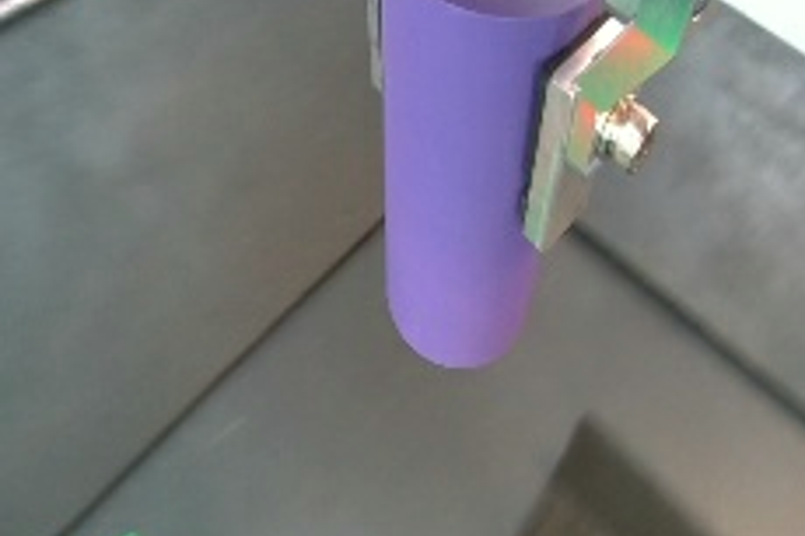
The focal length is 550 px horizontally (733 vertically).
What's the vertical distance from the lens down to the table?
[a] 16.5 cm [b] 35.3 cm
b
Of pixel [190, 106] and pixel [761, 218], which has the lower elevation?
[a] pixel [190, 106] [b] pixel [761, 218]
b
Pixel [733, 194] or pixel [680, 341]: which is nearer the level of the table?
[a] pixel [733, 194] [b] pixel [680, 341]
b
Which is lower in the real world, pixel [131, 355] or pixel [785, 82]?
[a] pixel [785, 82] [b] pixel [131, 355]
b
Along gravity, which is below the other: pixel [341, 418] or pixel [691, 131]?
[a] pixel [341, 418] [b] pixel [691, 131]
a
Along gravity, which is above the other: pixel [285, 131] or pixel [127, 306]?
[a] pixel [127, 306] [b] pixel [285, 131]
b
